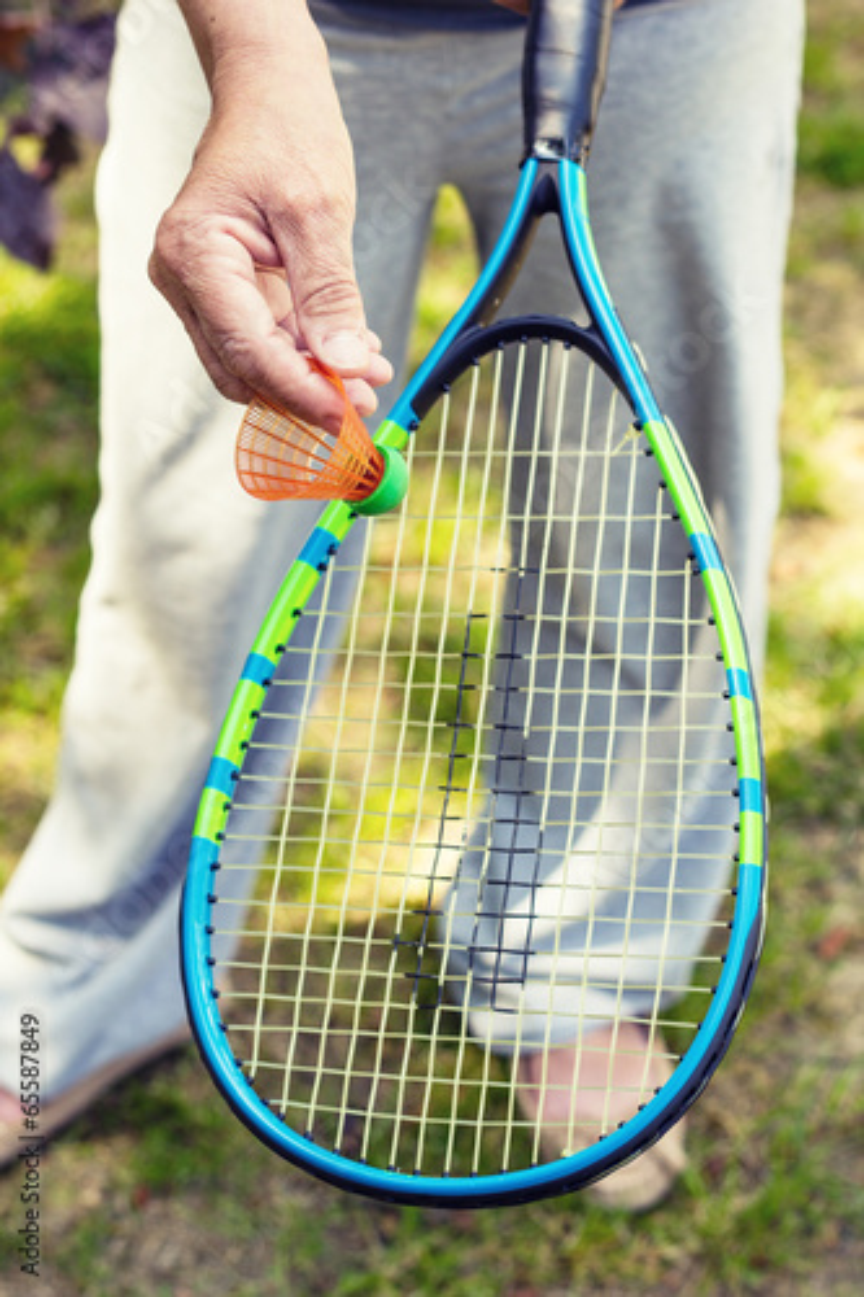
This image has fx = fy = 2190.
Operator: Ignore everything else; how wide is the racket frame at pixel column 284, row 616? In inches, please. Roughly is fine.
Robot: 8 inches.
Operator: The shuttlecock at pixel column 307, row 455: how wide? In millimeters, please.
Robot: 54 millimeters.
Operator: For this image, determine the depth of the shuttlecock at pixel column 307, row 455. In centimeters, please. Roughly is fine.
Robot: 79 centimeters.
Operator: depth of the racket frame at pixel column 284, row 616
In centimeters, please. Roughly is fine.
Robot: 85 centimeters.
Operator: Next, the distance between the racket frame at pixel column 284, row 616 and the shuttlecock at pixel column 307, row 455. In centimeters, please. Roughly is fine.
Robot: 8 centimeters.
